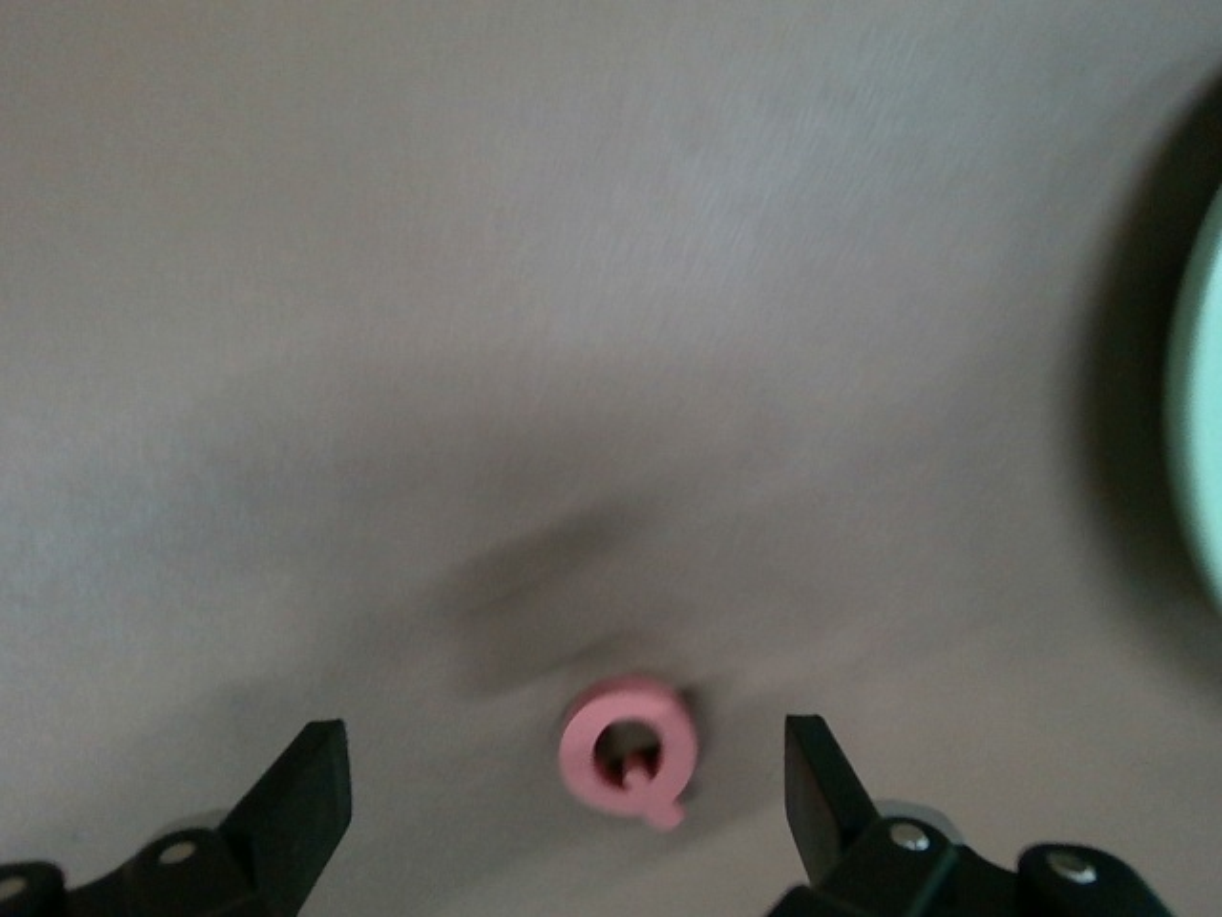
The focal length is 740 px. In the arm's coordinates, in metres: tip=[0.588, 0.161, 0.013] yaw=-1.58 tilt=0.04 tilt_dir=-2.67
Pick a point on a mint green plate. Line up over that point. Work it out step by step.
Mint green plate: pixel (1194, 362)
Where the gripper would land: (569, 700)
Gap right in the image ≈ 0.129 m
Gap up in the image ≈ 0.080 m
Image right, in the arm's axes = (cos(yaw), sin(yaw)) = (cos(-1.58), sin(-1.58)) = (-0.009, -1.000)
Image up, in the arm's axes = (-sin(yaw), cos(yaw)) = (1.000, -0.009)
Move = gap right × image right + gap up × image up = 0.129 × (-0.009, -1.000) + 0.080 × (1.000, -0.009) = (0.079, -0.130) m
New position = tip + move = (0.588, 0.161) + (0.079, -0.130) = (0.667, 0.031) m
Distance to move = √(0.079² + (-0.130)²) = 0.152 m
Lined up before the move (within 0.02 m)? 0.152 ≥ 0.02, so no
